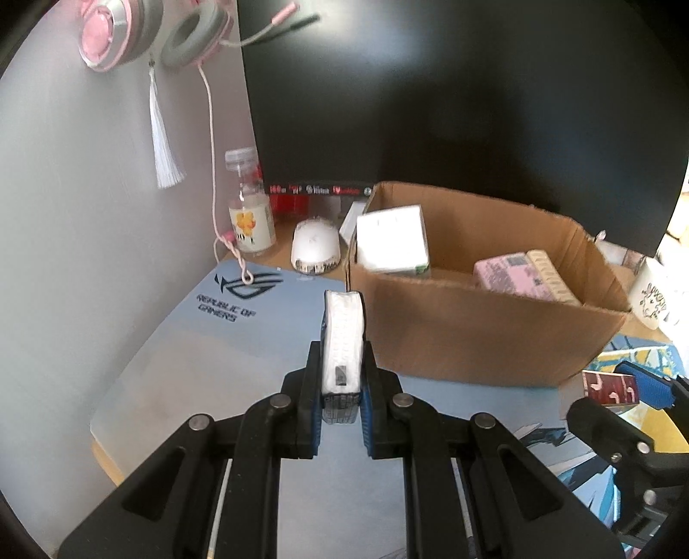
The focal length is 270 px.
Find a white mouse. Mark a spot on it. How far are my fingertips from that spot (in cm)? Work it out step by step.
Where the fingertips would meet: at (340, 351), depth ≈ 13.1 cm
White mouse: at (317, 237), depth ≈ 32.3 cm
Ahead = object depth − fingertip depth = 32.3 − 13.1 = 19.2 cm
Right of the fingertips ≈ -2.9 cm
Down from the fingertips ≈ -8.9 cm
Straight-line distance = √(ahead² + right² + down²) = √(19.2² + (-2.9)² + (-8.9)²) = 21.4 cm
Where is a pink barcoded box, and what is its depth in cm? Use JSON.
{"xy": [513, 274], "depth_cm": 22.3}
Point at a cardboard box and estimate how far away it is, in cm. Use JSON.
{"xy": [434, 327], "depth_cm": 15.8}
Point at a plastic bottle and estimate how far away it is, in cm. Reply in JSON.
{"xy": [249, 202], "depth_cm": 30.2}
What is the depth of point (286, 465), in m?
0.151
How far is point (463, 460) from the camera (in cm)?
6.1
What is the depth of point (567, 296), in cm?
19.2
